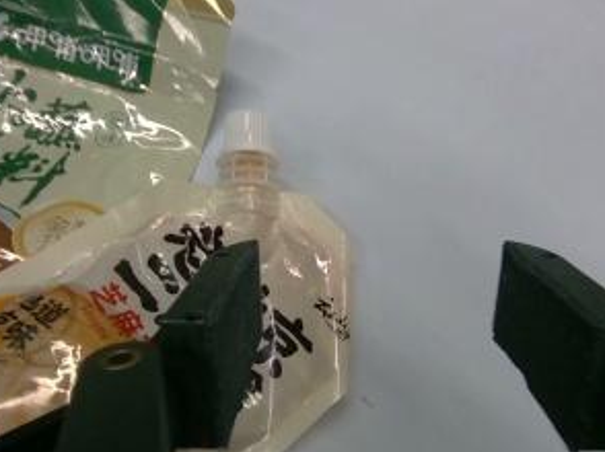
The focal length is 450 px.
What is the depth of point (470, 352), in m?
0.15
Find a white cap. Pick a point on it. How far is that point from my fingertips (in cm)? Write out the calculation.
Where the fingertips would meet: at (376, 270), depth ≈ 11.2 cm
White cap: at (250, 130), depth ≈ 18.0 cm
Forward = object depth - fingertip depth = 18.0 - 11.2 = 6.8 cm
Right of the fingertips ≈ -4.5 cm
Down from the fingertips ≈ -5.2 cm
Distance = √(forward² + right² + down²) = √(6.8² + (-4.5)² + (-5.2)²) = 9.7 cm
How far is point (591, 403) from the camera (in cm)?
7.1
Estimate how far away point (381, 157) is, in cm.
18.9
